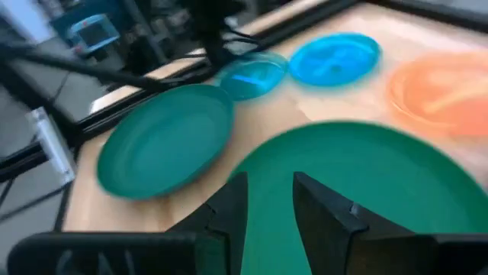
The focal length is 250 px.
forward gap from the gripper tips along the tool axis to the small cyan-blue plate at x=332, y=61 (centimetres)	37.0
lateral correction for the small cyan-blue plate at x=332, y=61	right
